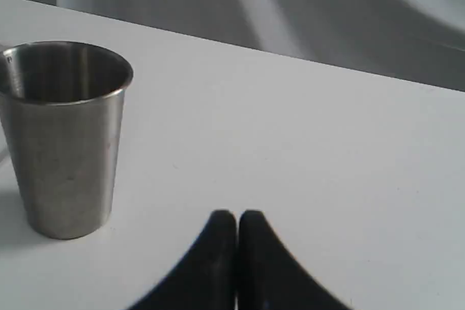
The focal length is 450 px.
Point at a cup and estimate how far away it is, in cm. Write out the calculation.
Position in the image: (57, 82)
Opposite edges: (46, 41), (105, 222)
Apparent size = √((105 - 46)² + (222 - 41)²) = 190 px
Actual size ≈ 13.8 cm
Depth = focal length × actual size / apparent size = 450 × 13.8 / 190 = 32.7 cm
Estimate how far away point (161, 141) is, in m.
0.46
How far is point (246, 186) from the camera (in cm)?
42.2
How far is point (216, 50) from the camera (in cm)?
68.5
